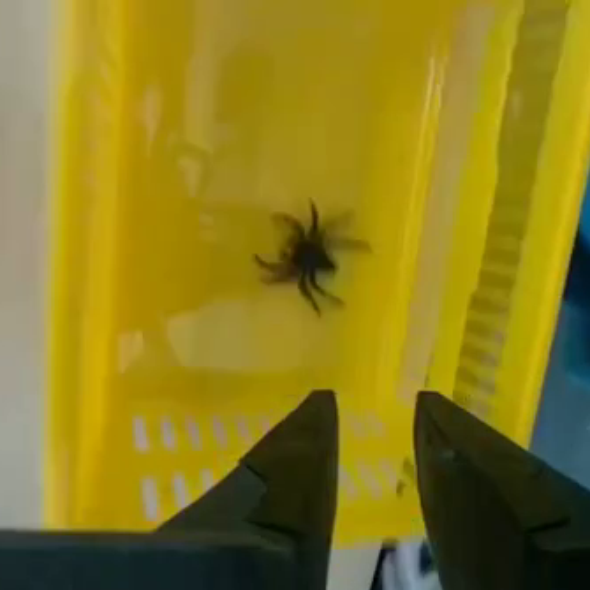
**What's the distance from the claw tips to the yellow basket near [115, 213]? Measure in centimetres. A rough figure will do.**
9 cm

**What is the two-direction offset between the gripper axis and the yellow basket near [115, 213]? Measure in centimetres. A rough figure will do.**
7 cm left / 3 cm up

